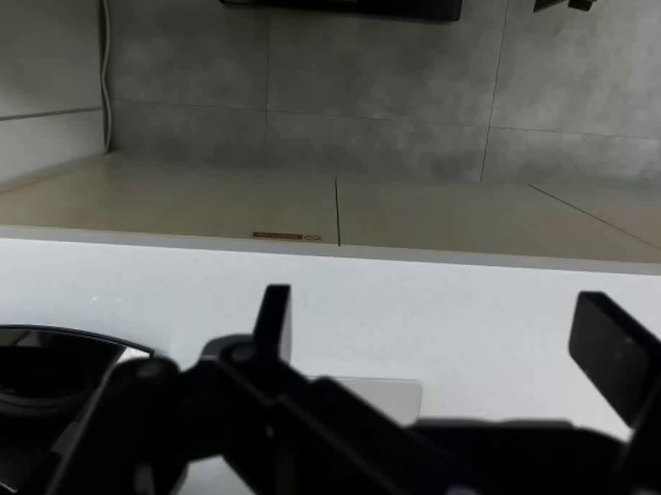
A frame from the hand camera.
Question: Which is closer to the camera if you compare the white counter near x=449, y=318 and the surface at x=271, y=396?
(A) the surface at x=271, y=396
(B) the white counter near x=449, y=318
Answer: (A)

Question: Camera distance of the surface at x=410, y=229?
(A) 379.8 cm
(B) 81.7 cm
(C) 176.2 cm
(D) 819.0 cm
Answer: (B)

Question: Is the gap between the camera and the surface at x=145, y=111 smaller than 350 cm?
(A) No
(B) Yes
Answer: (B)

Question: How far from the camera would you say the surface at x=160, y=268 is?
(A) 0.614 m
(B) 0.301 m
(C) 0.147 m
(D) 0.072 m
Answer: (A)

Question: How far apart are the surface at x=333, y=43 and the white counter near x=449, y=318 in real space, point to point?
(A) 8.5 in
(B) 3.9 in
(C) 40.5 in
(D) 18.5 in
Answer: (C)

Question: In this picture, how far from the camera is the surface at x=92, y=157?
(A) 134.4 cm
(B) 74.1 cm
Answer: (A)

